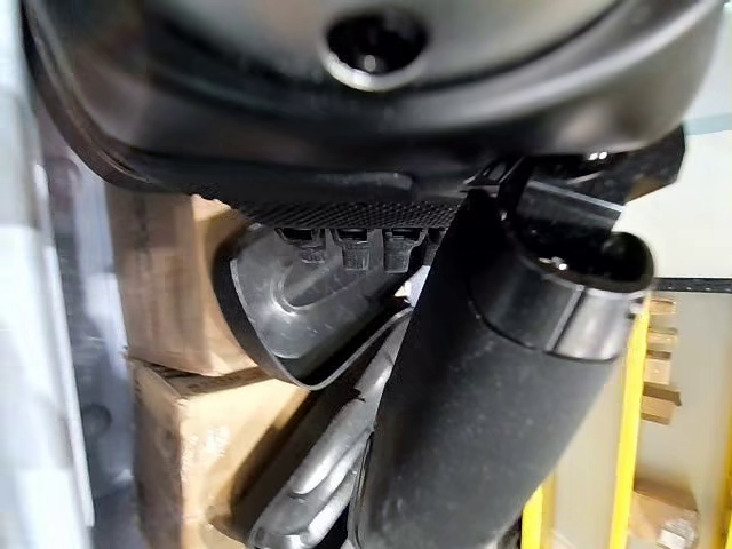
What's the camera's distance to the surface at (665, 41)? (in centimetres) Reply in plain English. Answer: The surface at (665, 41) is at a depth of 4.0 cm.
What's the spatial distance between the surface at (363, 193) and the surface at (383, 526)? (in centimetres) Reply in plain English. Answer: Going straight from the surface at (363, 193) to the surface at (383, 526) covers 7.3 cm.
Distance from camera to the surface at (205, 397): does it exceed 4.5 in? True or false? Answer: true
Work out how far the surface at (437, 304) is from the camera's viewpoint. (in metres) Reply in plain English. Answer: The distance from the camera to the surface at (437, 304) is 0.063 m.
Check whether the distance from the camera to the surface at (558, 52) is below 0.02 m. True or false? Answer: false
